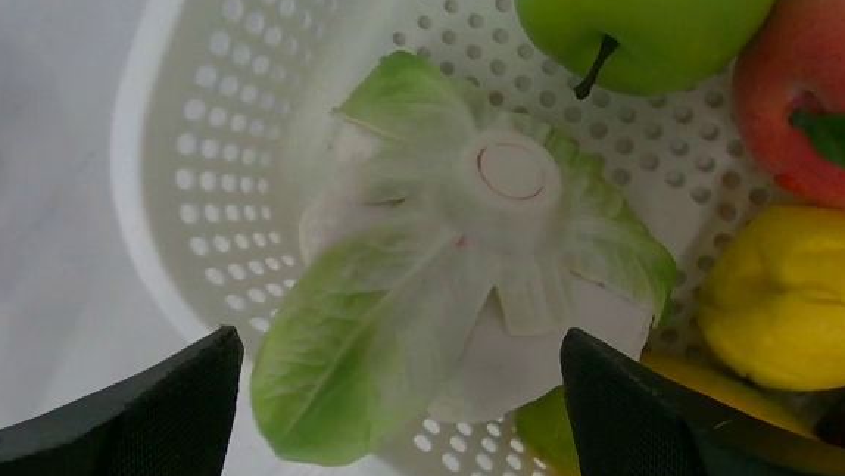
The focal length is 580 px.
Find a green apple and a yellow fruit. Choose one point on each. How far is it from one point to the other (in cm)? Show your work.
Green apple: pixel (639, 21), depth ~ 17.2 cm
Yellow fruit: pixel (780, 316), depth ~ 18.1 cm
Offset across the image ~ 10.1 cm
Depth offset = 18.1 - 17.2 = 0.9 cm
Total distance = sqrt(offset across the image**2 + depth offset**2) = sqrt(10.1**2 + 0.9**2) = 10.1 cm
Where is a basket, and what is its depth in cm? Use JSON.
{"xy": [256, 37], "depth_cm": 20.8}
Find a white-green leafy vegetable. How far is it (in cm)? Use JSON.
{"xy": [476, 236], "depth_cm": 16.5}
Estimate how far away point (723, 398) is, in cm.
19.8
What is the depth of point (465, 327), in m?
0.162
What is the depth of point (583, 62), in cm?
19.8
